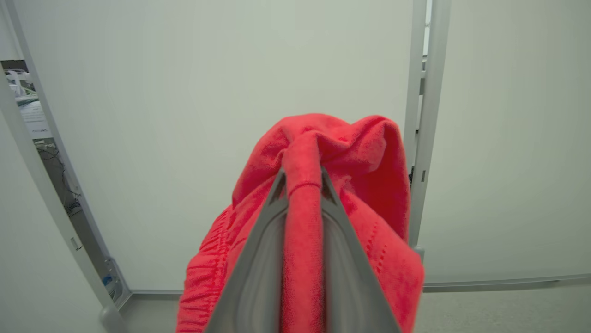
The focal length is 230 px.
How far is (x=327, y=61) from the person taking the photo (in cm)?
53.2

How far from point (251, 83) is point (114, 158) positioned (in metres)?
0.471

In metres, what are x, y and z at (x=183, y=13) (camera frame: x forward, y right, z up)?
(0.511, -0.265, 0.334)

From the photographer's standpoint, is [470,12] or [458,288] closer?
[470,12]

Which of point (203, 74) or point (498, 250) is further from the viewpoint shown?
point (498, 250)

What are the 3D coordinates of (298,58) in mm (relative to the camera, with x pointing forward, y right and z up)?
(532, 3, 235)

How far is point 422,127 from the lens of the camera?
0.576 meters

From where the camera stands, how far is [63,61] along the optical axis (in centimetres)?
56.0

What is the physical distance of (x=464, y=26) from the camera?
0.497 meters

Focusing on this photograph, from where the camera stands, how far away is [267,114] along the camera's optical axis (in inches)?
22.76

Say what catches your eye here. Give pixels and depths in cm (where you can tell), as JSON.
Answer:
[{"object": "pale wall panel", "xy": [184, 116], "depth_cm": 59.0}, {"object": "red garment", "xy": [364, 157]}]

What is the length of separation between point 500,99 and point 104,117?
1.037m

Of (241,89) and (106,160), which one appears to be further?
(106,160)

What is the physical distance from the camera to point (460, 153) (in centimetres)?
59.1

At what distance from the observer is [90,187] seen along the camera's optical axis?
0.676 m

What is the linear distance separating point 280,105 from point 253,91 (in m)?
0.076

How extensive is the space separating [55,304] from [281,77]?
0.723 metres

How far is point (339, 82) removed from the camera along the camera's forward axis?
54.6 cm
